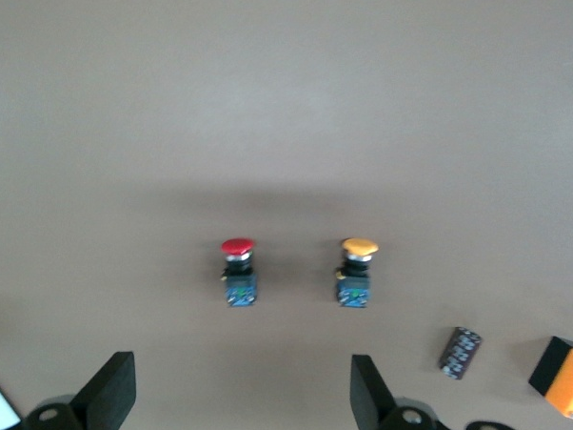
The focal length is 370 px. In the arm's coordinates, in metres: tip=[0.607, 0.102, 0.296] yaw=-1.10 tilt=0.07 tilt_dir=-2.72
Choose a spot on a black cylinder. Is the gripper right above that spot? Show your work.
Black cylinder: pixel (459, 353)
Where the gripper would land: (260, 233)
Gap right in the picture ≈ 0.253 m
Gap up in the picture ≈ -0.156 m
Picture right, in the arm's axes = (cos(yaw), sin(yaw)) = (cos(-1.10), sin(-1.10)) = (0.454, -0.891)
Picture up, in the arm's axes = (-sin(yaw), cos(yaw)) = (0.891, 0.454)
Move = gap right * picture right + gap up * picture up = 0.253 * (0.454, -0.891) + (-0.156) * (0.891, 0.454) = (-0.024, -0.296) m
New position = tip + move = (0.607, 0.102) + (-0.024, -0.296) = (0.583, -0.194) m
Distance to move = sqrt((-0.024)^2 + (-0.296)^2) = 0.297 m
Lined up (within 0.02 m)? 0.297 >= 0.02, so no
